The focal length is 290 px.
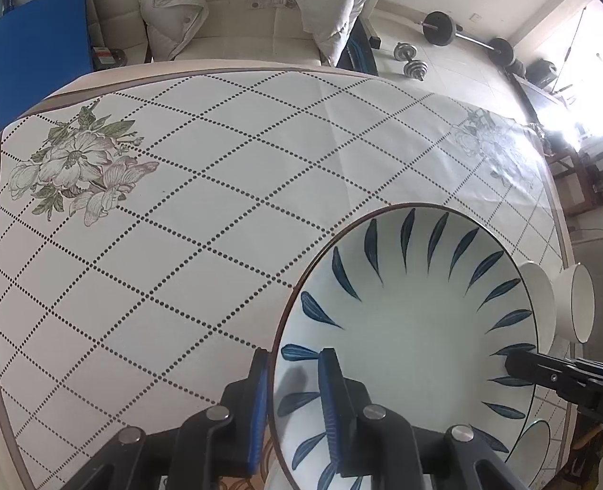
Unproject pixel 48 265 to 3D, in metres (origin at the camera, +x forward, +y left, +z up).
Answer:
(0.197, 0.238, -0.010)

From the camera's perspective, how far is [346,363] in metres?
0.138

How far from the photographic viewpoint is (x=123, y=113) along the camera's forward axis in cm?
24.6

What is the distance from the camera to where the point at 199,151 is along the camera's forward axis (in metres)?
0.253

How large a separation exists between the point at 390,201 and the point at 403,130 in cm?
10.1

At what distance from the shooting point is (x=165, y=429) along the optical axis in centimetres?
18.9

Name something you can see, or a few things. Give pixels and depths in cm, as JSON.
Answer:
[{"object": "counter", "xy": [177, 243], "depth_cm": 22.9}, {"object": "blue-leaf patterned plate", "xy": [405, 338], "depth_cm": 15.0}]

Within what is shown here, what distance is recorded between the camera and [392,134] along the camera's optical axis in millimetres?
306

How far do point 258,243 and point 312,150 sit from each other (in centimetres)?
10.9

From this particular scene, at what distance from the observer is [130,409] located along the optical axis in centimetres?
18.6

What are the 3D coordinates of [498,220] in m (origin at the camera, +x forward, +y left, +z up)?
(0.319, -0.258, 0.040)

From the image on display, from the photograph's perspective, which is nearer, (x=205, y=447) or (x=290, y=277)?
(x=205, y=447)

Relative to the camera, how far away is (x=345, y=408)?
0.251ft

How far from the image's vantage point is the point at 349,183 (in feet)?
0.907

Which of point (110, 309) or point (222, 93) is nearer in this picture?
point (110, 309)

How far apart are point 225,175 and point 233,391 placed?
20.5 centimetres

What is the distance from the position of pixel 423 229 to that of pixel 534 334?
0.114 m

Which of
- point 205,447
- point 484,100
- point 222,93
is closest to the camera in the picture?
point 205,447
